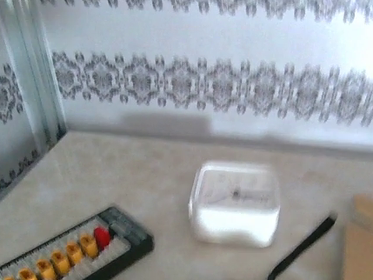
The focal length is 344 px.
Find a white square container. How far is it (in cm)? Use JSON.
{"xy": [235, 202], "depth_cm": 34.6}
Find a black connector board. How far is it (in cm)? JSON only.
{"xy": [66, 259], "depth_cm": 30.2}
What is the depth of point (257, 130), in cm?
51.8
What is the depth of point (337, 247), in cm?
34.7
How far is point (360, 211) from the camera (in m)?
0.390
